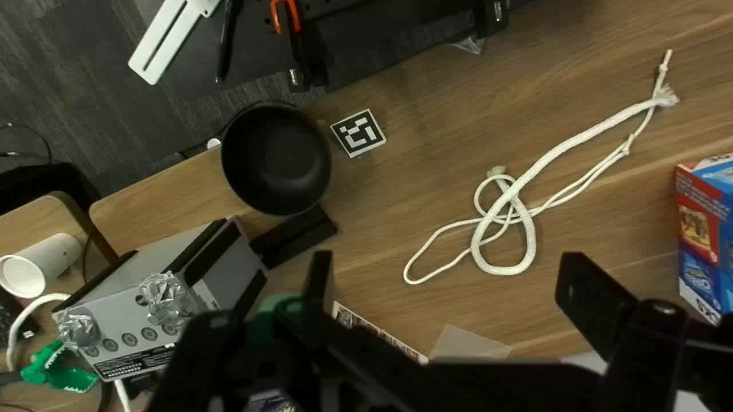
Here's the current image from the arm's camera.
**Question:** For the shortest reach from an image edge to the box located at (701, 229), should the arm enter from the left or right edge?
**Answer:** right

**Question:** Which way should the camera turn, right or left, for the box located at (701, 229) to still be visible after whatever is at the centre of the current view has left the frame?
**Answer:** right

